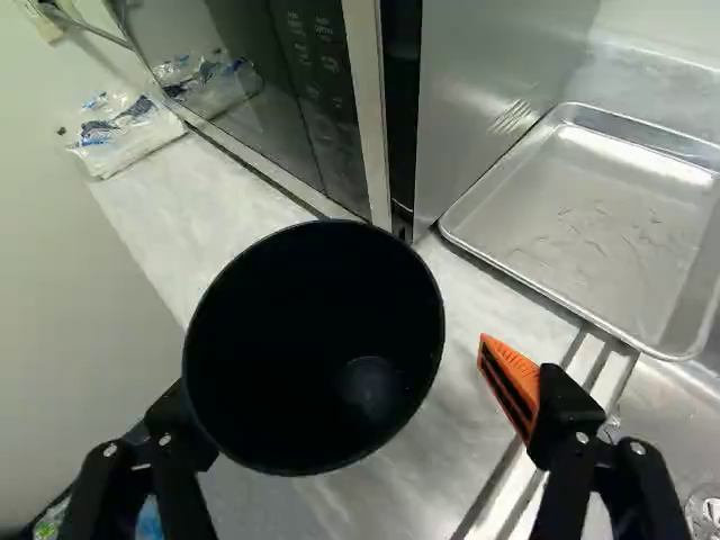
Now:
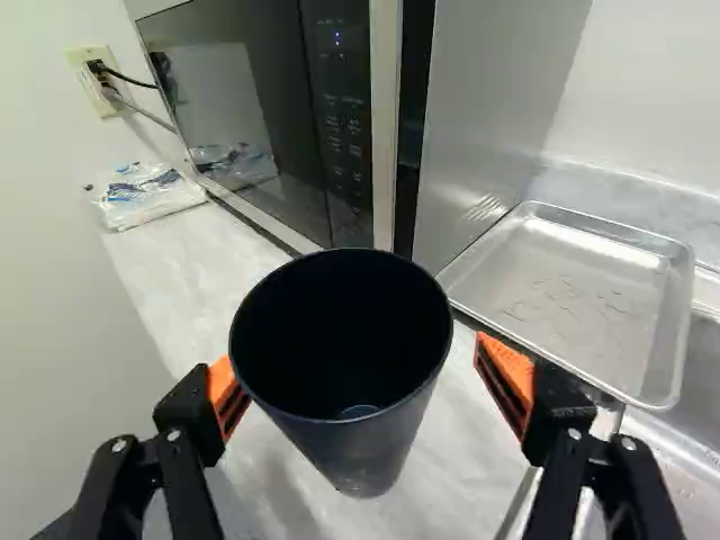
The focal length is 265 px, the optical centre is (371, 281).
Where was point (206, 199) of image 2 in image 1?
[185, 130]
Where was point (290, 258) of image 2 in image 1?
[285, 197]
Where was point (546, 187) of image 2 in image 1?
[591, 82]
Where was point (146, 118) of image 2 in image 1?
[95, 35]
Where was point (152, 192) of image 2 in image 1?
[127, 129]
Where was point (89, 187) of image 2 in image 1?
[61, 130]
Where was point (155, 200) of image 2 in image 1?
[133, 138]
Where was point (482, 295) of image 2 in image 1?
[497, 230]
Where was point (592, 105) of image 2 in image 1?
out of view
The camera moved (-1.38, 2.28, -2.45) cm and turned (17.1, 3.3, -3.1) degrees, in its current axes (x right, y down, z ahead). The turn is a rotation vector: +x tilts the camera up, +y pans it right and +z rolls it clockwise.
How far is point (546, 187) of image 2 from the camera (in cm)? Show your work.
Match in image 1: (591, 82)
Lens distortion: too large to triangulate
Depth by eye ~ 45.2 cm
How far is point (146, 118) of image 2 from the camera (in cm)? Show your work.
Match in image 1: (95, 35)
Lens distortion: too large to triangulate
Depth by eye ~ 47.9 cm
